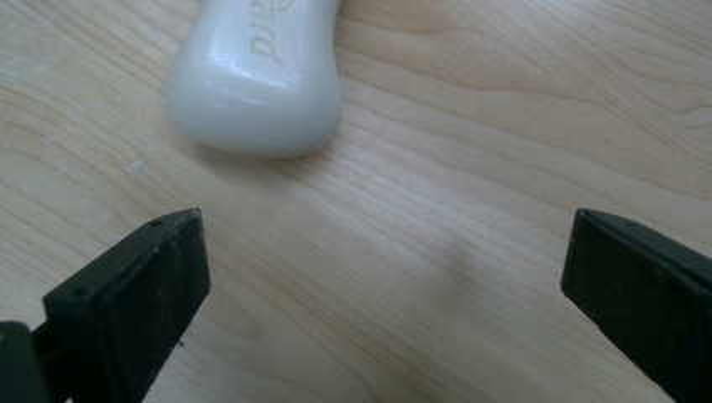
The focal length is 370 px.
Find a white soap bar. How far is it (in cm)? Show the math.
Location: (252, 88)
Edges: (168, 78), (338, 78)
Size in pixels = 338 - 168 = 170 px
Actual size ≈ 4.7 cm
Depth = focal length * actual size / size in pixels = 370 * 4.7 / 170 = 10.2 cm
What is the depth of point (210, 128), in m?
0.101
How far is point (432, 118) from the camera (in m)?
0.131
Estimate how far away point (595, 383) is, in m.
0.118
